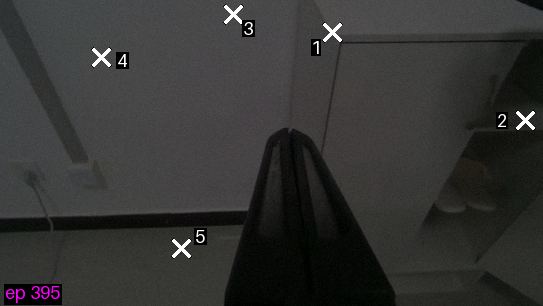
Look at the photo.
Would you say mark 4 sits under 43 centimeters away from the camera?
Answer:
Nope
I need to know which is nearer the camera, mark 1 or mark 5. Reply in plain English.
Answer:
Mark 1 and mark 5 differ in depth, and the closer of them is mark 1.
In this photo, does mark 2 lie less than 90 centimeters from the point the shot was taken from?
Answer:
Yep
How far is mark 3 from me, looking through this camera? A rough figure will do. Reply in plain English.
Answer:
From the viewpoint of this photo, mark 3 is 63 centimeters away.
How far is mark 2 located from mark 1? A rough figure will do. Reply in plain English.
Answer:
The estimated distance from mark 1 to mark 2 is 49 centimeters.
